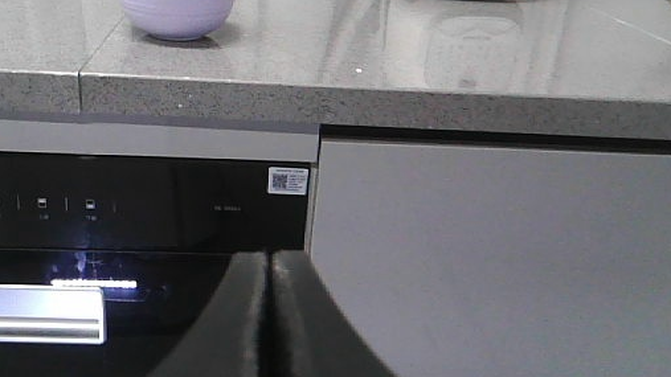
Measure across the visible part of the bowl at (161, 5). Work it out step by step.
Physical size ~ 11.3 cm
Opposite edges: (122, 5), (232, 5)
Size in the image = 232 - 122 = 110 px
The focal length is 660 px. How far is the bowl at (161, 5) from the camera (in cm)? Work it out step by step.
Depth = focal length * physical size / size in the image = 660 * 11.3 / 110 = 67.8 cm
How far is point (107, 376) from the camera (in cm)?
75.4
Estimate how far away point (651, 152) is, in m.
0.651
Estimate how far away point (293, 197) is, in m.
0.670
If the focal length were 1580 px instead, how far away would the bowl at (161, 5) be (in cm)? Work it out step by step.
Depth = focal length * physical size / size in the image = 1580 * 11.3 / 110 = 162.3 cm
